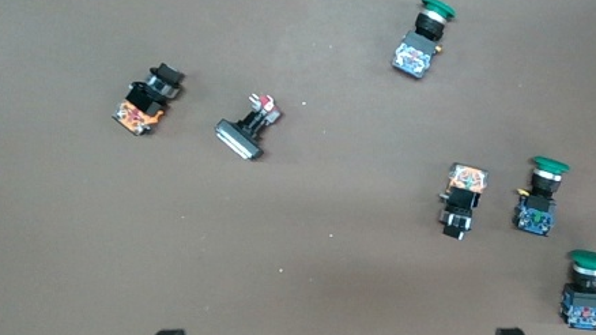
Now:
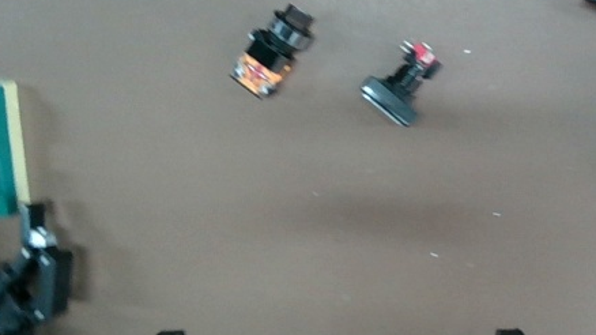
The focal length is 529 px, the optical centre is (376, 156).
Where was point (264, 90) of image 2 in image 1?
[140, 129]
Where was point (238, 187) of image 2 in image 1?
[118, 210]
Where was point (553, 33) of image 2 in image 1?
[369, 90]
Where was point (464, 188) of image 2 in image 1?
[304, 213]
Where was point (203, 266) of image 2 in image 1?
[84, 280]
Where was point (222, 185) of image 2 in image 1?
[104, 209]
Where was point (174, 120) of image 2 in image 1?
[68, 153]
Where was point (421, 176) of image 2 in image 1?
[268, 202]
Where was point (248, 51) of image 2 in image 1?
[127, 97]
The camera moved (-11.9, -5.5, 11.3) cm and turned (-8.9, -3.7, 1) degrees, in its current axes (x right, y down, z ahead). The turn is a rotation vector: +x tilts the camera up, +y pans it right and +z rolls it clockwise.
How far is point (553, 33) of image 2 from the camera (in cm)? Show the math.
Match in image 1: (369, 90)
Lens distortion: small
With the camera's turn undone = (369, 90) rotated by (8.9, 3.7, -1) degrees = (402, 4)
Disparity in x = 402 - 553 = -151 px
Pixels from centre = 402 - 376 = 26 px
Depth = (focal length * move right - pixels from centre * move ahead) / disparity = (529 * (-11.9) - 26 * 11.3) / (-151) = (-6295.1 - 293.8) / (-151) = -6588.9 / (-151) = 43.6 cm
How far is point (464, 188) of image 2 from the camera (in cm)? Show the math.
Match in image 1: (304, 213)
Lens distortion: small
With the camera's turn undone = (304, 213) rotated by (8.9, 3.7, -1) degrees = (339, 131)
Disparity in x = 339 - 464 = -125 px
Pixels from centre = 339 - 376 = -37 px
Depth = (focal length * move right - pixels from centre * move ahead) / disparity = (529 * (-11.9) - (-37) * 11.3) / (-125) = (-6295.1 - (-418.1)) / (-125) = -5877 / (-125) = 47.0 cm
